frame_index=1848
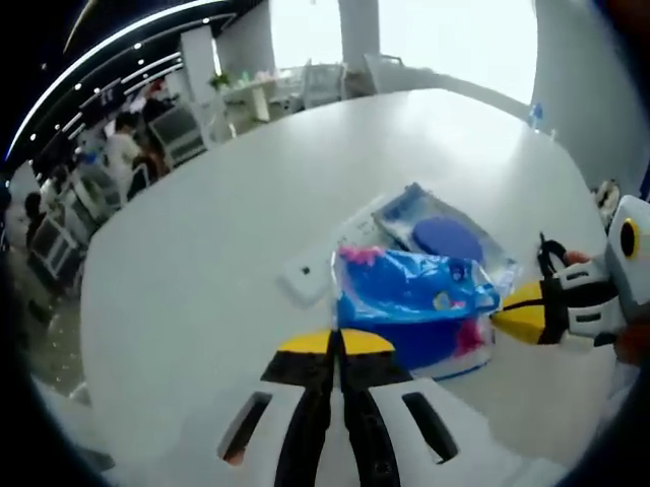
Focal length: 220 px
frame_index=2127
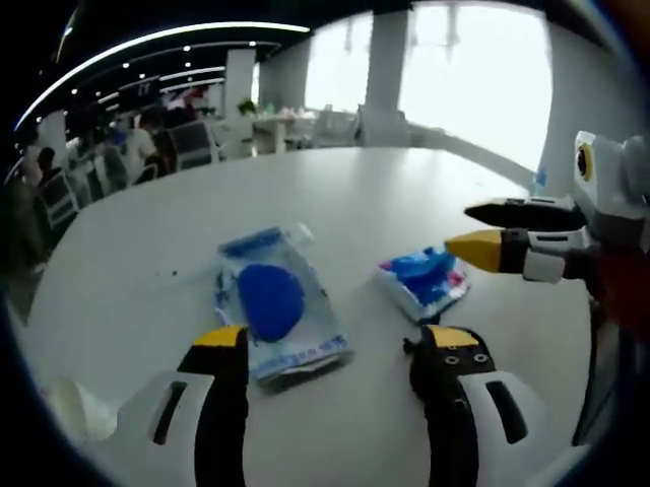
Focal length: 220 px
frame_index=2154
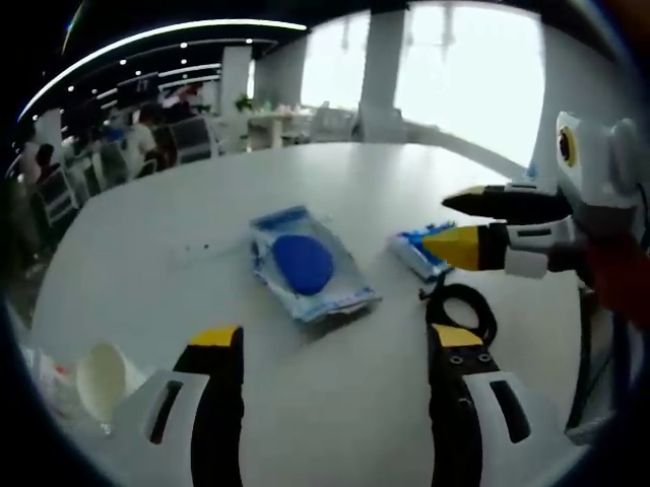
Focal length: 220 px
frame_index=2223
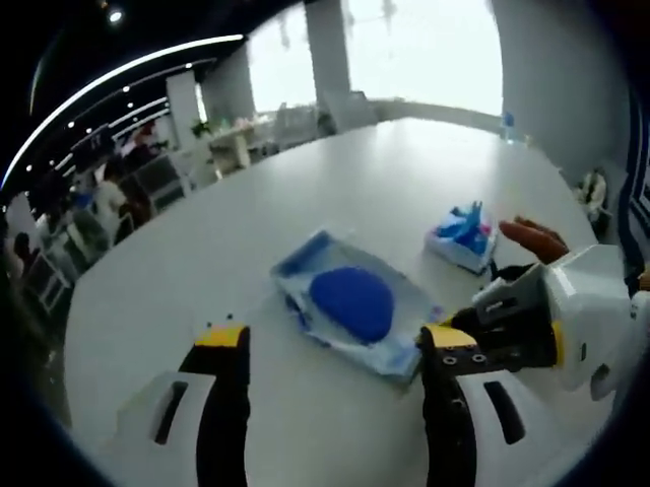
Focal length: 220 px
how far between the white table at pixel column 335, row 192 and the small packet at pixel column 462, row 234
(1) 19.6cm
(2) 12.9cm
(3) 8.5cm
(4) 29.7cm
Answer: 4
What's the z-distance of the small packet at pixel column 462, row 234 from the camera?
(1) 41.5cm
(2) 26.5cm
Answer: 2
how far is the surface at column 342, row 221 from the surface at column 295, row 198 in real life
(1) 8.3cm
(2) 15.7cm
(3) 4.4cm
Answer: 2
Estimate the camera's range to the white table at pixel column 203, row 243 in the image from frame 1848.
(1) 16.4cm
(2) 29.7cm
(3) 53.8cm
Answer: 2
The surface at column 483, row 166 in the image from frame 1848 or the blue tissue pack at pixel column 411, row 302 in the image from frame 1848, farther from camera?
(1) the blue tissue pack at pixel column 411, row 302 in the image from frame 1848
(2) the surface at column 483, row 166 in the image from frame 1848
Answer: 2
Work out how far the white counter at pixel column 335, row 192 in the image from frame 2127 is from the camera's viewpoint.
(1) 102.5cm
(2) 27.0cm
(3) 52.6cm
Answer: 3
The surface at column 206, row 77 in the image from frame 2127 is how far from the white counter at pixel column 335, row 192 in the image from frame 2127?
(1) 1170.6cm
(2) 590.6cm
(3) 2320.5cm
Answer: 2
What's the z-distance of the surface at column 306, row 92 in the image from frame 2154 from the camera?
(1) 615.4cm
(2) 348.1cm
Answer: 2
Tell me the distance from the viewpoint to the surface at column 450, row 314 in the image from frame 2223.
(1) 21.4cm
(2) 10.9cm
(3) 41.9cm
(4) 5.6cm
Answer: 1
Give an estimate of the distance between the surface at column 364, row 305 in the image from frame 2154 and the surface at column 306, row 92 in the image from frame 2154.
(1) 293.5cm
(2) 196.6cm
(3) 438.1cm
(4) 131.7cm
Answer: 3
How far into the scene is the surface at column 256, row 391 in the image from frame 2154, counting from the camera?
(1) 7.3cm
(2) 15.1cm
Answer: 2
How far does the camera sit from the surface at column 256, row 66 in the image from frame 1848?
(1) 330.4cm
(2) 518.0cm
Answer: 1
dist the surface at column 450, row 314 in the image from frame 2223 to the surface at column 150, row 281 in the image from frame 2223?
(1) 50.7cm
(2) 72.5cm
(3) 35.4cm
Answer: 1
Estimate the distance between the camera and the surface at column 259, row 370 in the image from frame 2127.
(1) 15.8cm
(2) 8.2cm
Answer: 1
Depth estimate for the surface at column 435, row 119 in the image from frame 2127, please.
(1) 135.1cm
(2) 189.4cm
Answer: 2
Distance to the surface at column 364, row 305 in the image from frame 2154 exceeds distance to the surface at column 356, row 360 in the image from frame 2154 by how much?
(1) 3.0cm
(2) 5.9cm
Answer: 2
